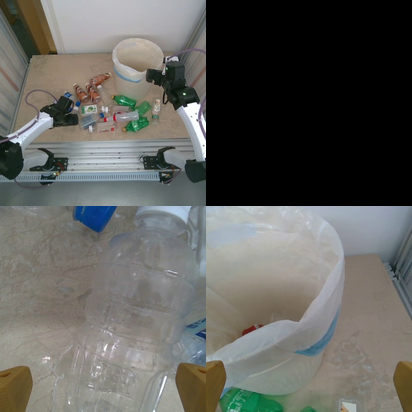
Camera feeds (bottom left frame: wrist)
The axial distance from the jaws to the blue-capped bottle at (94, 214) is 4.5 cm.
